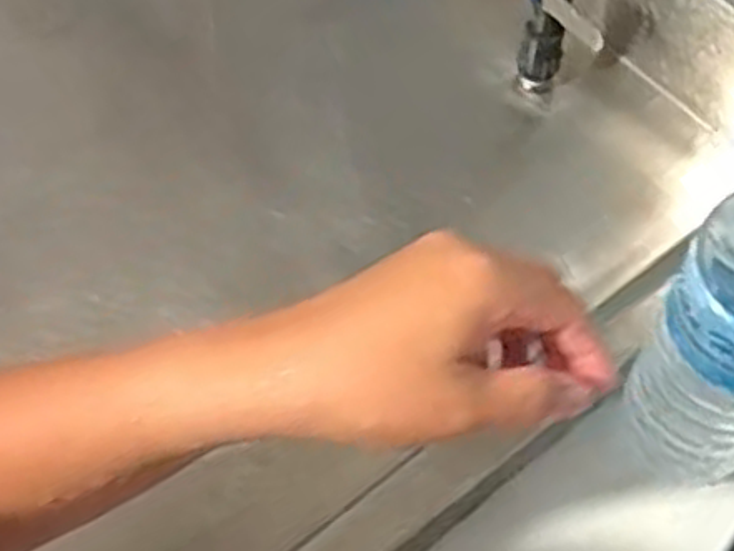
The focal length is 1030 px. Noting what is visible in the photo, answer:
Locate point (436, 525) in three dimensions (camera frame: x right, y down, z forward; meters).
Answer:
(0.038, 0.133, 0.574)

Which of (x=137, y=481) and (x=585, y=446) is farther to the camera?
(x=585, y=446)

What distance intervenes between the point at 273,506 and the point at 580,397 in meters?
0.238

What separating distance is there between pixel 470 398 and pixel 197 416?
92mm

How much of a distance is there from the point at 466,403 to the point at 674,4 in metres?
0.416

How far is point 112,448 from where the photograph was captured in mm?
363

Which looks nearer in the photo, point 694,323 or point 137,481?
point 137,481

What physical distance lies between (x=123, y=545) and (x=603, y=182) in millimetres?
451

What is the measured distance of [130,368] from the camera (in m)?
0.365

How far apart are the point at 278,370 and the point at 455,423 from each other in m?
0.062

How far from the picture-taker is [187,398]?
13.88 inches

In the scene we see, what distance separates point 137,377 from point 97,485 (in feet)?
0.139

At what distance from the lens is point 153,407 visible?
353 mm

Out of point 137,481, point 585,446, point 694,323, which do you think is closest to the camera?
point 137,481

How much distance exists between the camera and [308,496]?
0.570 metres

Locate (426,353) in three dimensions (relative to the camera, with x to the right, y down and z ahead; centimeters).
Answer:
(2.0, 2.5, 34.7)

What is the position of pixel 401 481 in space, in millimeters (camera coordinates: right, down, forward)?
(19, 110, 574)

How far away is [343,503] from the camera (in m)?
0.571

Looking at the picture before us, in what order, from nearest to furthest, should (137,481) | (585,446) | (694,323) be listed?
(137,481) → (694,323) → (585,446)

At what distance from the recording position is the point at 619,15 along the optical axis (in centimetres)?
71.2

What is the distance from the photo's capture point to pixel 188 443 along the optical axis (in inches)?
14.07

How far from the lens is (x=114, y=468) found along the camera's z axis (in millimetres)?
367
